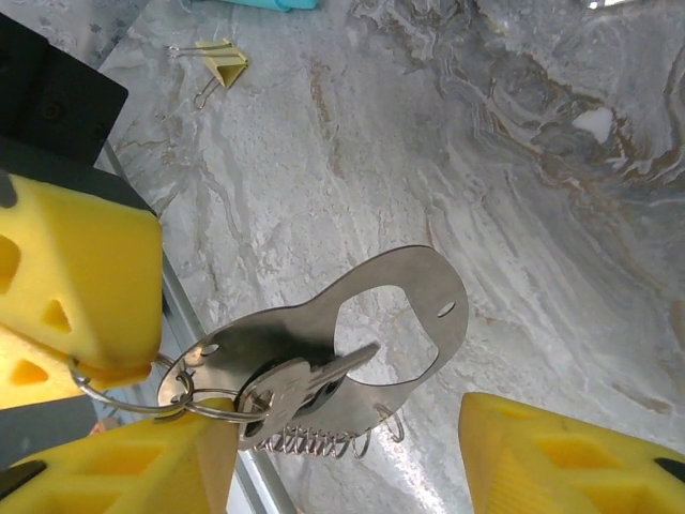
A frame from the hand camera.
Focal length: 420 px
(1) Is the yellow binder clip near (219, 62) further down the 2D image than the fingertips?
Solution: No.
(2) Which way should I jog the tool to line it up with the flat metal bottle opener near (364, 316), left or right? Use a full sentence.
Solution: In the photo, the flat metal bottle opener near (364, 316) is found to the right of the gripper.
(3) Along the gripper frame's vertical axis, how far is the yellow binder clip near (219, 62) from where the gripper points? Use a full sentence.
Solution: In the gripper frame, the yellow binder clip near (219, 62)'s up/down displacement from the approach line is 7.1cm up.
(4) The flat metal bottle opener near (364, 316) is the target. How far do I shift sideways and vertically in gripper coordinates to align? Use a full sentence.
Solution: The alignment correction needed for the flat metal bottle opener near (364, 316) in the gripper frame is 1.3cm right and 8.0cm down.
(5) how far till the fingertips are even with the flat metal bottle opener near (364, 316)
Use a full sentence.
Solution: Along the gripper's pointing direction, the flat metal bottle opener near (364, 316) lies ahead of the fingertips by 16.2cm.
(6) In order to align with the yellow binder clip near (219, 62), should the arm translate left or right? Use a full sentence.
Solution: Relative to the end effector, the yellow binder clip near (219, 62) falls on the left.
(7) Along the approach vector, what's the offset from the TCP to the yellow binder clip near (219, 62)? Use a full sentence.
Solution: To be level with the yellow binder clip near (219, 62), the gripper must still advance 36.2cm.
